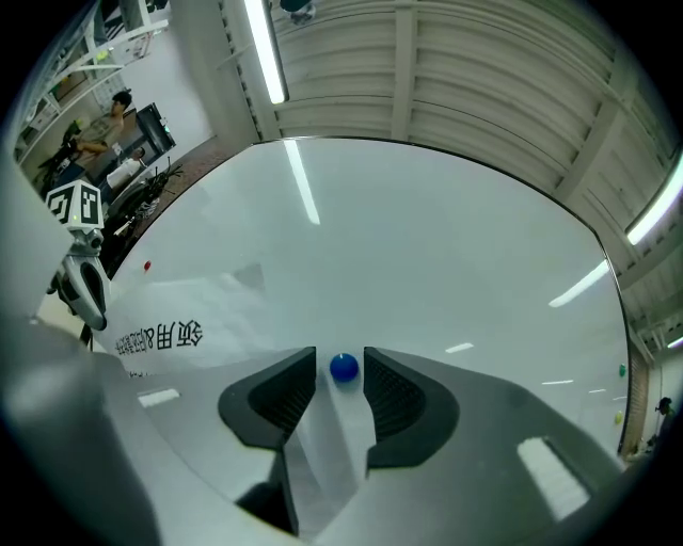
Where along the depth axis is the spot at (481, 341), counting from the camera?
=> around 0.095 m
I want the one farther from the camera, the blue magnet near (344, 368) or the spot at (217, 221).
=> the spot at (217, 221)
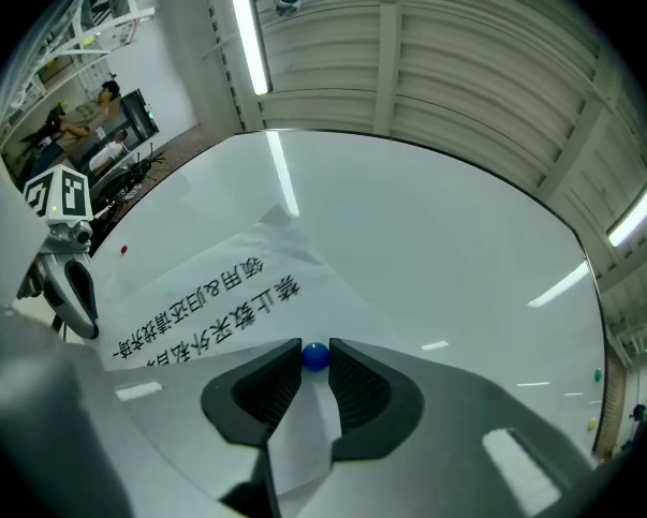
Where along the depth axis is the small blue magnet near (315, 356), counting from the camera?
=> around 0.099 m
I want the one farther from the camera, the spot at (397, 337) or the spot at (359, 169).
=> the spot at (359, 169)
